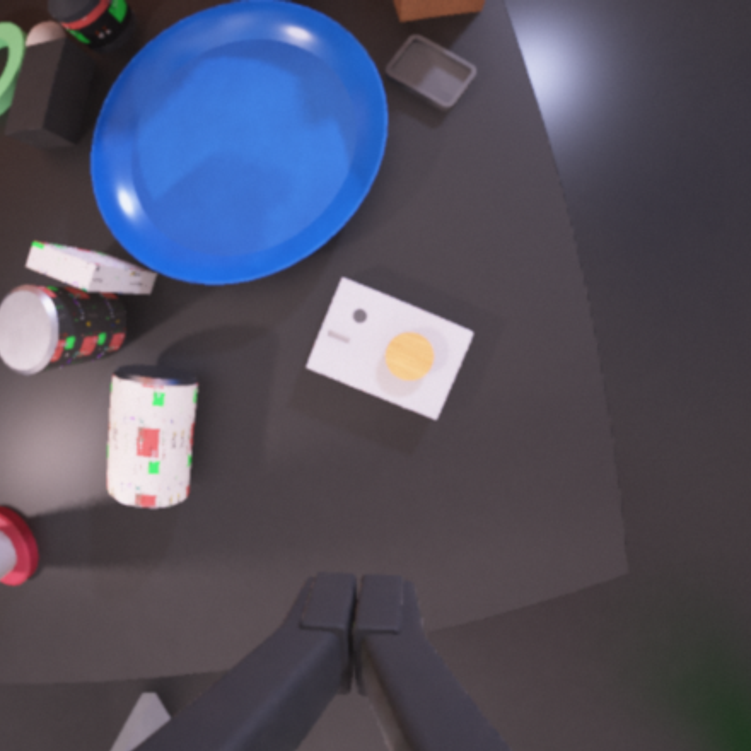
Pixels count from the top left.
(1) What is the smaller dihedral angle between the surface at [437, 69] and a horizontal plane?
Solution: Roughly 0°
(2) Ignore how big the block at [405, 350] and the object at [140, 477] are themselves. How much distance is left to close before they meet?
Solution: Roughly 9 cm
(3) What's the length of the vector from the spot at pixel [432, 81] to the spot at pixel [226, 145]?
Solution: Roughly 19 cm
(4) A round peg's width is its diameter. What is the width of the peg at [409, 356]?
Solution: Roughly 4 cm
